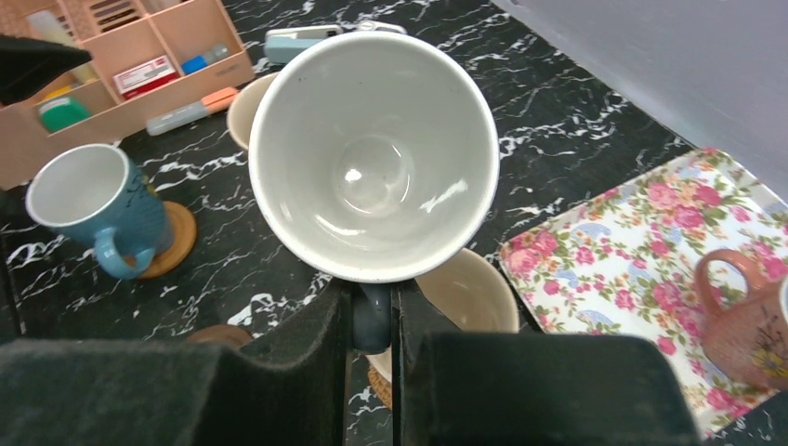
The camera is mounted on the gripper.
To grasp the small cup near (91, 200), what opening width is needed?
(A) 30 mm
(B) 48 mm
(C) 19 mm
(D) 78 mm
D
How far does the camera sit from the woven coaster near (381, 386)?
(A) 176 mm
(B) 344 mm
B
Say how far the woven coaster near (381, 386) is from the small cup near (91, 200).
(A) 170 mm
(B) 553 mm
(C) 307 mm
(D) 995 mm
C
